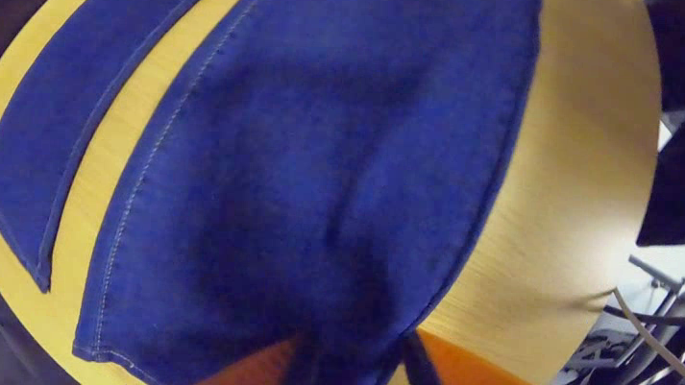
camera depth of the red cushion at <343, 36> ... no red cushion in view
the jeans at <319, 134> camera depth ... 5.7 in
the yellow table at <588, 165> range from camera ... 6.1 in
